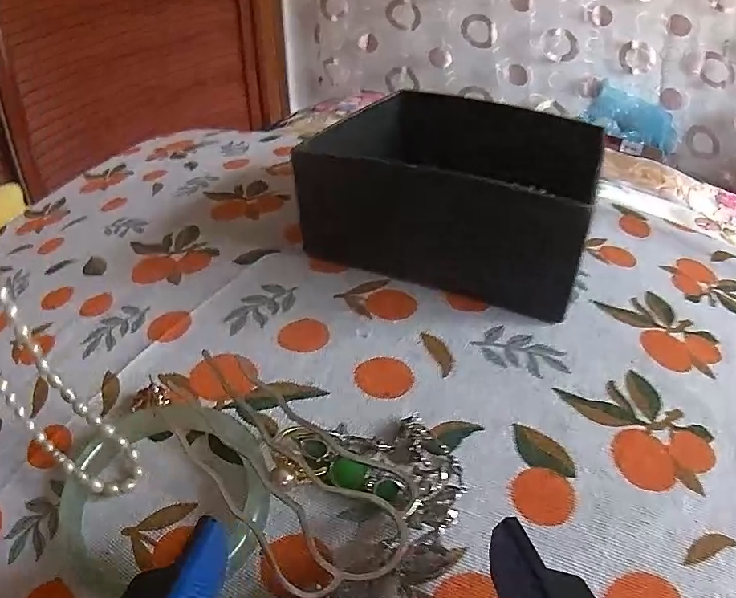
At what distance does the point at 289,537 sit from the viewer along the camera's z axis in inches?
5.04

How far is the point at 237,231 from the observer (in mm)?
270

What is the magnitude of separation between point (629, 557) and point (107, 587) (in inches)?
6.19

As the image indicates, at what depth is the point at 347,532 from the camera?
129 mm

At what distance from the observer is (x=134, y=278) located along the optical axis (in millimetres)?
241

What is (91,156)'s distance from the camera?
0.873m

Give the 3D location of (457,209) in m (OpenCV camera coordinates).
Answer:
(0.035, -0.036, 0.192)

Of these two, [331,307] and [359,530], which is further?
[331,307]

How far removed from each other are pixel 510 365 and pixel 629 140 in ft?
5.997

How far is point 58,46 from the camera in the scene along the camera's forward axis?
2.347 ft

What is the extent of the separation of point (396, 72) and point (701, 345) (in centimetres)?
211.8

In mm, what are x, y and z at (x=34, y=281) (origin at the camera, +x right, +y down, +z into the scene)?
(-200, -21, 252)

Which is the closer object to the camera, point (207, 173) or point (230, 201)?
point (230, 201)

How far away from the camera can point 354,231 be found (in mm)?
222

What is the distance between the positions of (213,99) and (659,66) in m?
1.608

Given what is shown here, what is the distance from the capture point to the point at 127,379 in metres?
0.181

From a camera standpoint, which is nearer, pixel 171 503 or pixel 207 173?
pixel 171 503

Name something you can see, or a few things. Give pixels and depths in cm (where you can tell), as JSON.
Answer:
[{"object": "green pendant", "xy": [350, 473], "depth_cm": 13.8}, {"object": "silver brooch", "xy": [410, 521], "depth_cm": 12.4}, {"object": "pale green jade bangle", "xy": [97, 505]}, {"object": "orange-print cloth", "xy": [683, 505], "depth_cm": 12.9}]
